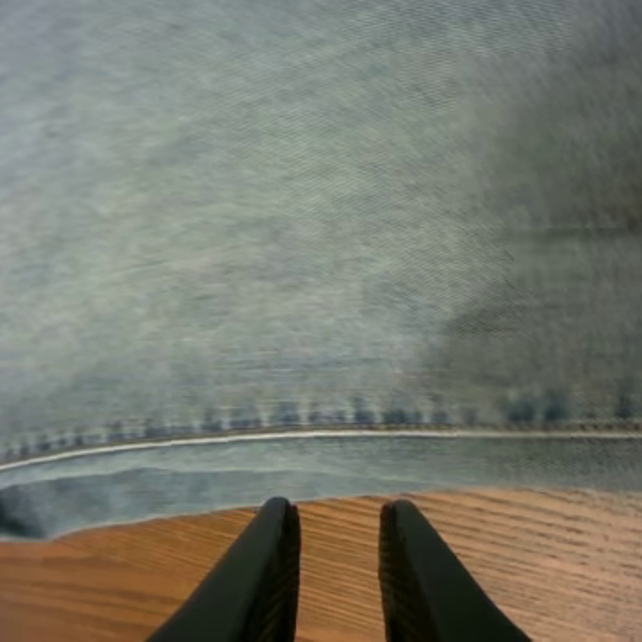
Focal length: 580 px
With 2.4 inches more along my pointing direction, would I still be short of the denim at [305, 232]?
yes
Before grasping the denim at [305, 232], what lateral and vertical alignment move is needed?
0.4 inches to the left / 1.0 inches up
